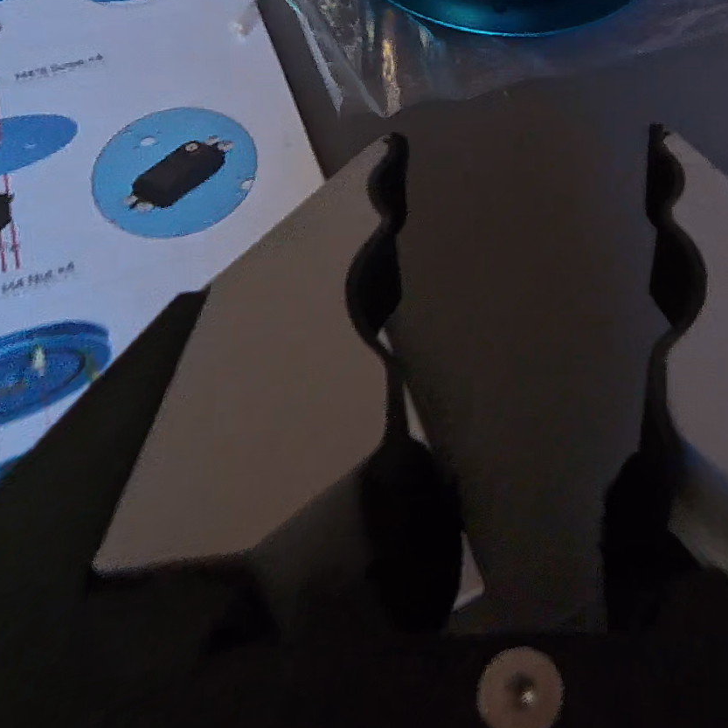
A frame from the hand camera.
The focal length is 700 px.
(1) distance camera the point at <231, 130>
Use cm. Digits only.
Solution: 20
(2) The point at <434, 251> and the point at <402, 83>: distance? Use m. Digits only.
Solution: 0.06
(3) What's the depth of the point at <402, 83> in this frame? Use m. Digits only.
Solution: 0.20
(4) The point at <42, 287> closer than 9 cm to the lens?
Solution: no
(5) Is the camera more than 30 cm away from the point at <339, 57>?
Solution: no
